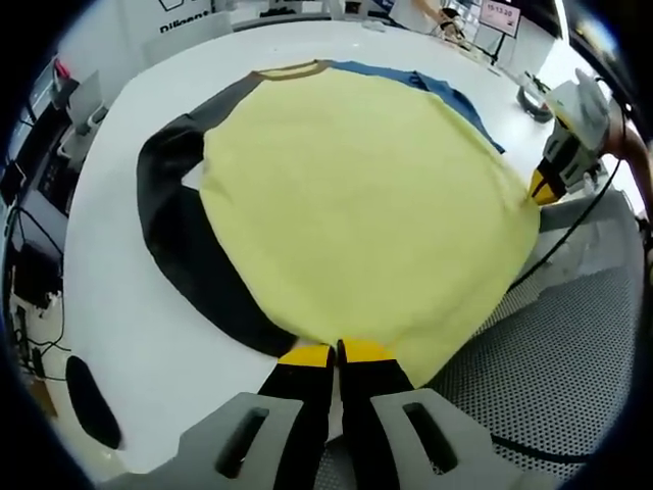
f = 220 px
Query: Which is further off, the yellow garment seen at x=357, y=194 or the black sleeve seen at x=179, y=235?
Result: the yellow garment
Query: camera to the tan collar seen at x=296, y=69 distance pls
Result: 26.8 cm
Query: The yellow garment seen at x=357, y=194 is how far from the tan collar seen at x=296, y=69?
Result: 28.0 cm
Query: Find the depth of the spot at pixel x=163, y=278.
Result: 13.1 cm
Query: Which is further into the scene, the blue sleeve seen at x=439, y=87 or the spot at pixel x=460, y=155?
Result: the blue sleeve seen at x=439, y=87
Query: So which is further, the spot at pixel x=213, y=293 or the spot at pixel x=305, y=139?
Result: the spot at pixel x=305, y=139
